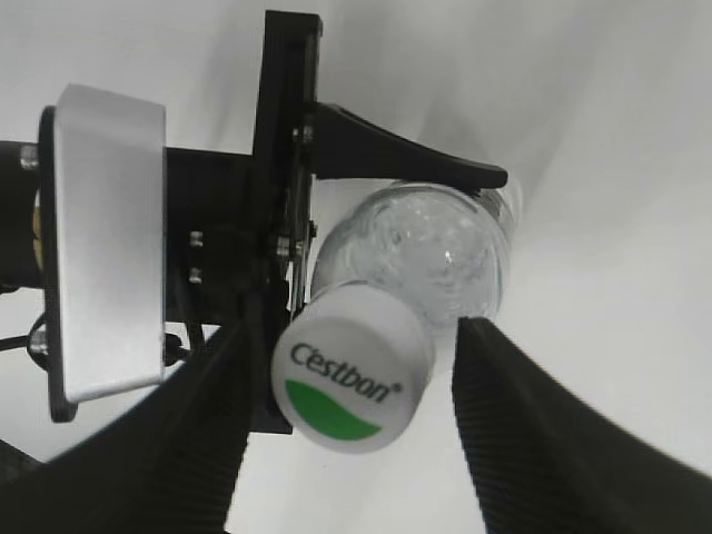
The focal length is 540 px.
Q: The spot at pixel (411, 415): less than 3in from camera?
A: No.
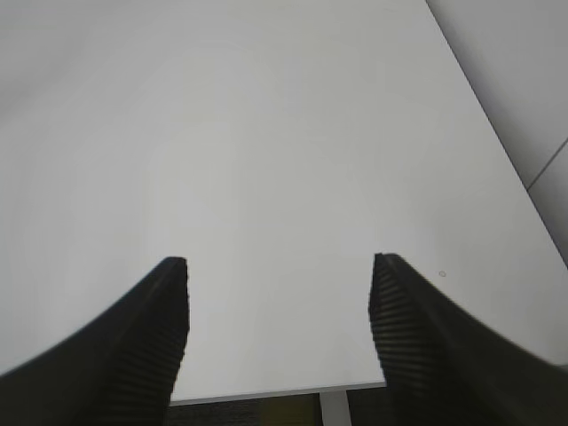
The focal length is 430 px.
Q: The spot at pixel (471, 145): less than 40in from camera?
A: Yes.
